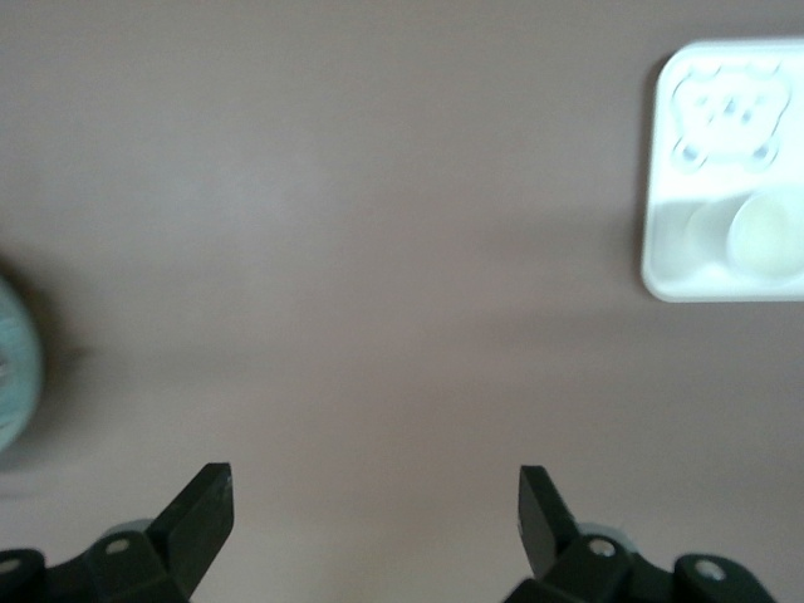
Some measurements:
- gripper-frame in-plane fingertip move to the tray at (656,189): 9 inches to the right; 6 inches up
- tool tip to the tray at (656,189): 16 inches
